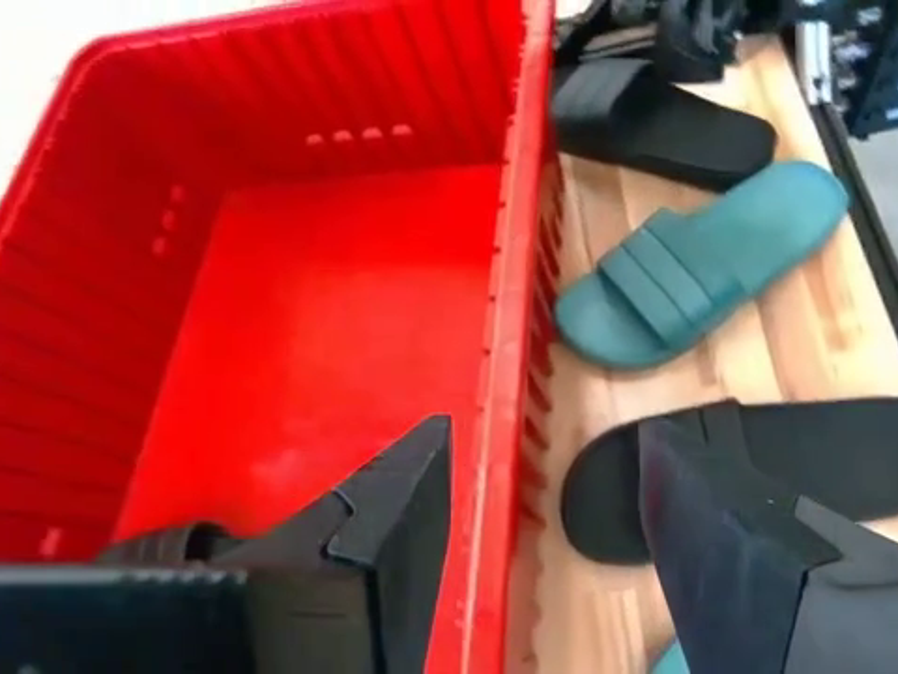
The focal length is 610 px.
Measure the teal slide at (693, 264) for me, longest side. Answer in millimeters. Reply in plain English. Along its longest axis, the teal slide at (693, 264) measures 258 mm.
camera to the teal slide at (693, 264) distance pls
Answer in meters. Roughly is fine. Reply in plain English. The distance between the lens and the teal slide at (693, 264) is 0.49 m.
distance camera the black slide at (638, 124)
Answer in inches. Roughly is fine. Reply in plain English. Relative to the camera, the black slide at (638, 124) sits at a depth of 23 in.
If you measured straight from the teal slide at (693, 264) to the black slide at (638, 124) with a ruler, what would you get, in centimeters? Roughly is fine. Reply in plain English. The segment joining the teal slide at (693, 264) and the black slide at (638, 124) has a length of 17 cm.
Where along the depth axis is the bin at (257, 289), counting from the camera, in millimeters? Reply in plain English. The bin at (257, 289) appears at a camera distance of 628 mm.
